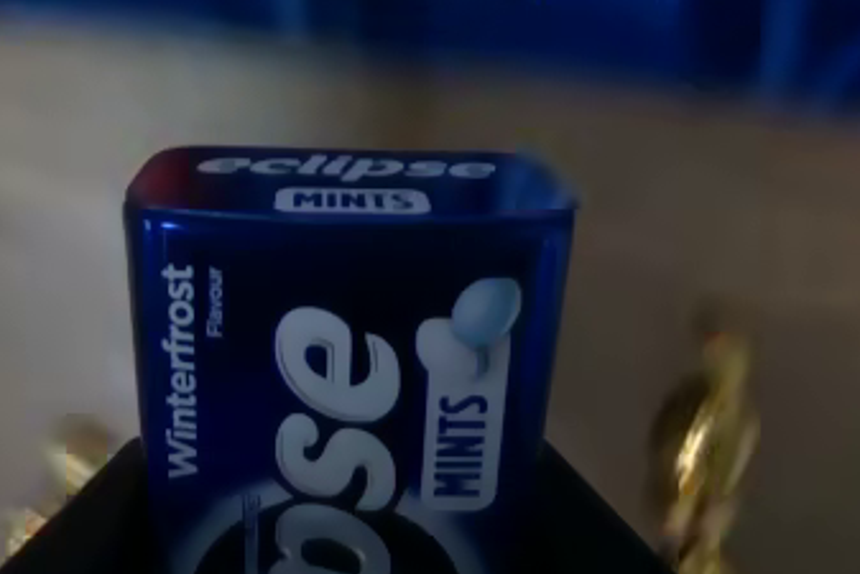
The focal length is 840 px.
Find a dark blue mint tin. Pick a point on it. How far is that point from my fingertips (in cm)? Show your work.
Where the fingertips would meet: at (349, 443), depth ≈ 9.9 cm
Dark blue mint tin: at (353, 386), depth ≈ 7.1 cm
Forward = object depth - fingertip depth = 7.1 - 9.9 = -2.8 cm
Right of the fingertips ≈ 0.0 cm
Down from the fingertips ≈ -1.4 cm
Distance = sqrt(forward^2 + right^2 + down^2) = sqrt((-2.8)^2 + 0.0^2 + (-1.4)^2) = 3.1 cm
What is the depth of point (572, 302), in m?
0.223
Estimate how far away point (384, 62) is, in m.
0.218
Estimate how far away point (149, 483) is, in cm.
7.5
